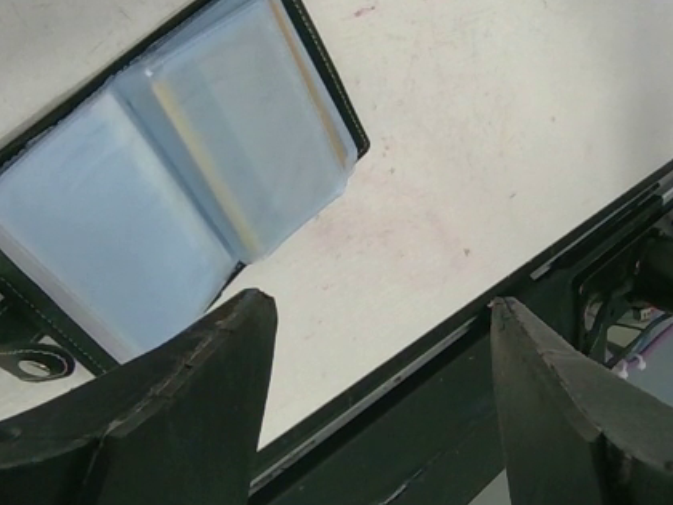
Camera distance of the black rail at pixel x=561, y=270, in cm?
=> About 50.4 centimeters from the camera.
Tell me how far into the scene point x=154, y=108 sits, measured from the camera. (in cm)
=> 25.8 centimeters, roughly.
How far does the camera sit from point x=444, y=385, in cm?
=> 44.6 centimeters.
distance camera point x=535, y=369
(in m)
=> Close to 0.098 meters.
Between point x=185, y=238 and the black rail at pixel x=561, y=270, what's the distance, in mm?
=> About 316 millimeters apart.
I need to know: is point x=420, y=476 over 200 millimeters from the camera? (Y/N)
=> Y
